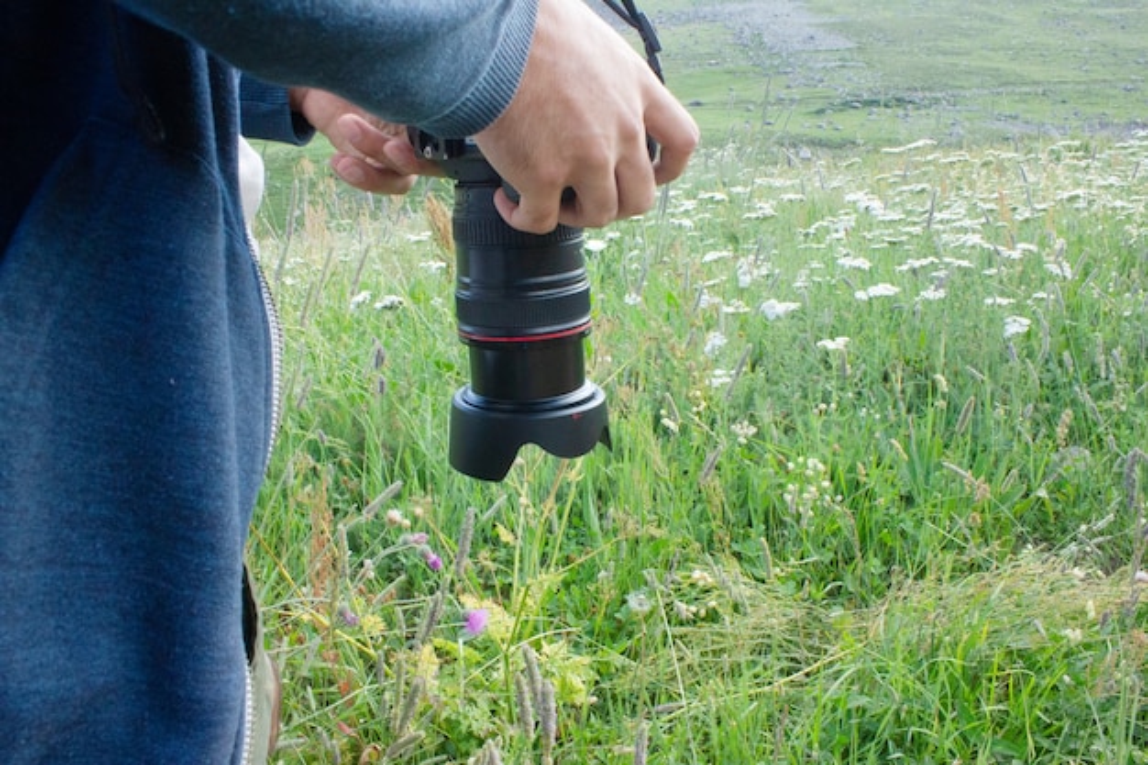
Input: What's the distance from my viewpoint to the lens barrel at pixel (518,329)?
Output: approx. 92.7 cm
Input: The lens barrel at pixel (518,329): how wide?
Output: approx. 6.9 cm
Input: Please tell me how long the lens barrel at pixel (518,329) is.
Output: approx. 16.5 cm
